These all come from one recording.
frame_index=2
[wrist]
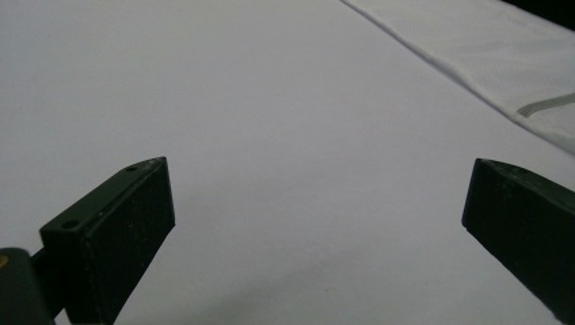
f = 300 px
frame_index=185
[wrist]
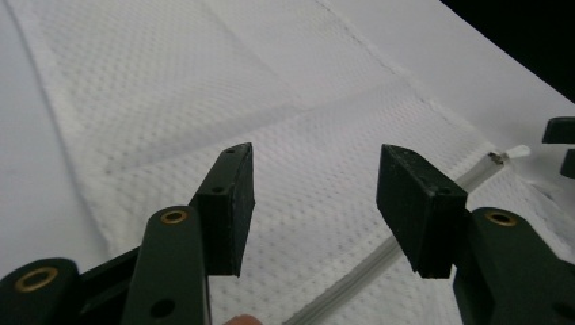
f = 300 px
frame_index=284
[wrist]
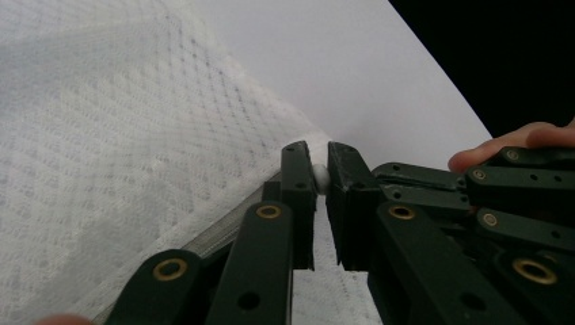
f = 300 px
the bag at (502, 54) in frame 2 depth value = 0.40 m
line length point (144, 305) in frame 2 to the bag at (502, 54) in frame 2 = 0.50 m
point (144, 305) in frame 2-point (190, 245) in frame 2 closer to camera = point (144, 305) in frame 2
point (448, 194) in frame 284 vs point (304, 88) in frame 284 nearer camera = point (448, 194) in frame 284
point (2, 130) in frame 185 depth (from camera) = 0.16 m
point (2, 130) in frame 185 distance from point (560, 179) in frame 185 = 0.44 m
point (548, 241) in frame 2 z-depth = 0.07 m
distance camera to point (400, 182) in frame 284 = 0.13 m
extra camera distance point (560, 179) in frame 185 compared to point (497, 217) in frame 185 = 0.21 m
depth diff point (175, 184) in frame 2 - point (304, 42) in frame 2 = -0.15 m
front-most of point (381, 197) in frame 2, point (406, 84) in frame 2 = point (381, 197) in frame 2
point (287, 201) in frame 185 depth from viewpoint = 0.18 m
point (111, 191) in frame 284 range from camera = 0.10 m
